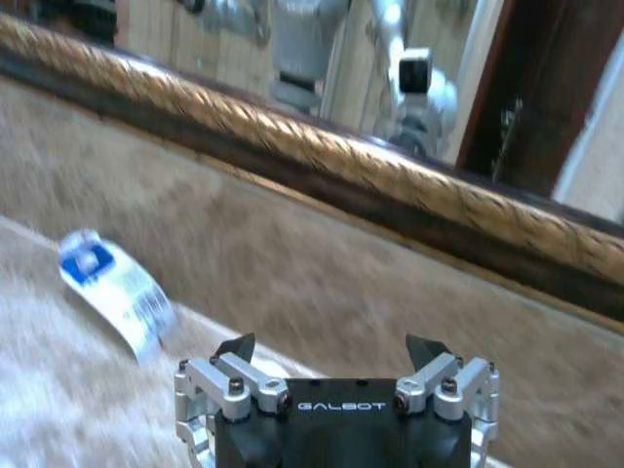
For the white-and-blue tube at 113,287 versus the spot at 522,33, closer to the camera is the white-and-blue tube at 113,287.
Relative to the camera, the spot at 534,286 sits at a depth of 0.241m.
The distance of the white-and-blue tube at 113,287 from the spot at 530,203 is about 0.359m.
When the spot at 108,147 and the spot at 246,62 are compared by camera distance, the farther is the spot at 246,62.
